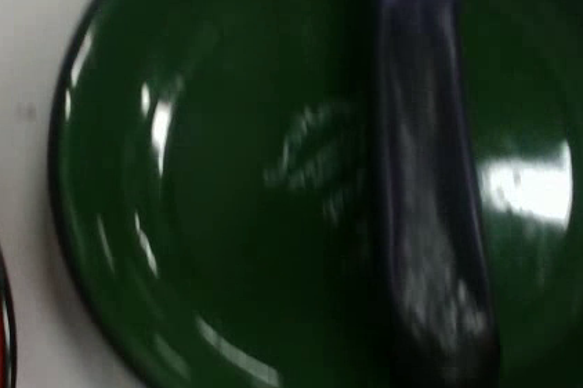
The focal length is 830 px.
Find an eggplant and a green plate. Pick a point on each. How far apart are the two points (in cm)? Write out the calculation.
Eggplant: pixel (427, 222), depth ≈ 27.3 cm
Green plate: pixel (136, 222), depth ≈ 29.6 cm
Gap across the image ≈ 10.0 cm
Depth gap = 29.6 - 27.3 = 2.3 cm
Total distance = √(gap across the image² + depth gap²) = √(10.0² + 2.3²) = 10.3 cm
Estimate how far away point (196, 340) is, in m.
0.290
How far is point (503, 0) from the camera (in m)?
0.319
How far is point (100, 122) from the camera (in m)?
0.288
